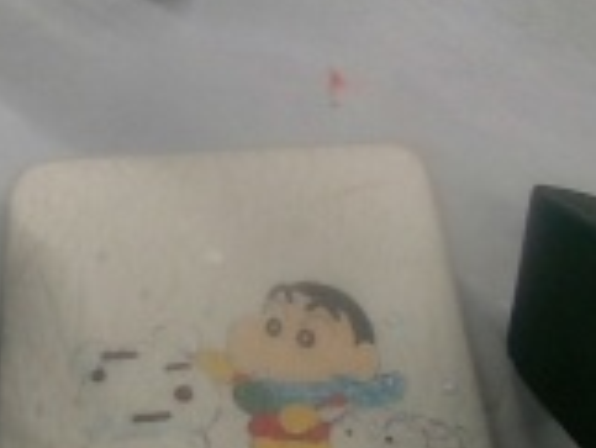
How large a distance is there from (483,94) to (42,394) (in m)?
0.079

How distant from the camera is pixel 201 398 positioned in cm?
9.7

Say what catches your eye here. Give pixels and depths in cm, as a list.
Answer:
- card [246,405]: 9.7 cm

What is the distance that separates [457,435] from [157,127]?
0.195ft

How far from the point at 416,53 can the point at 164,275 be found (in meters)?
0.058

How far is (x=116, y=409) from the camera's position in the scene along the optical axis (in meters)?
0.095

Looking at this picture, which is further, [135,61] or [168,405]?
[135,61]

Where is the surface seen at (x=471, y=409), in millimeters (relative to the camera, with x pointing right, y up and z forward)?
(20, -22, 101)

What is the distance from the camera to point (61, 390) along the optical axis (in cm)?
9.5

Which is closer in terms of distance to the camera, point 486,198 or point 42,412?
point 42,412

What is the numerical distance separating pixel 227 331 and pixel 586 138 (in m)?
0.063

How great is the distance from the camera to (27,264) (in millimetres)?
100

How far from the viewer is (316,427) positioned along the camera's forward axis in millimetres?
97

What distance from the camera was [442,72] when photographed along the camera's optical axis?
130 mm

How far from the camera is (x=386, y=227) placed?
0.365 ft

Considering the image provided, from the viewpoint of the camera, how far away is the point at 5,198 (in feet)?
0.364

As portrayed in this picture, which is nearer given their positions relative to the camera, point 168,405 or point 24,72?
point 168,405

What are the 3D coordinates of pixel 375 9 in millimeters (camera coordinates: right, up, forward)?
(12, 35, 135)
